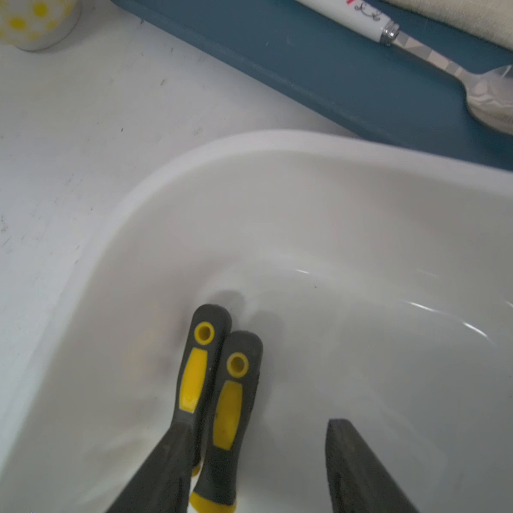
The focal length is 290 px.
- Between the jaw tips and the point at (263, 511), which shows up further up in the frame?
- the jaw tips
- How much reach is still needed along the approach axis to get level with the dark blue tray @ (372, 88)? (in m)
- 0.103 m
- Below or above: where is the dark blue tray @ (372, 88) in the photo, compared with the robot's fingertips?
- above
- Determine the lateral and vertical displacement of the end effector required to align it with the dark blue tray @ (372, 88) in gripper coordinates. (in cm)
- 6.2 cm right, 9.8 cm up
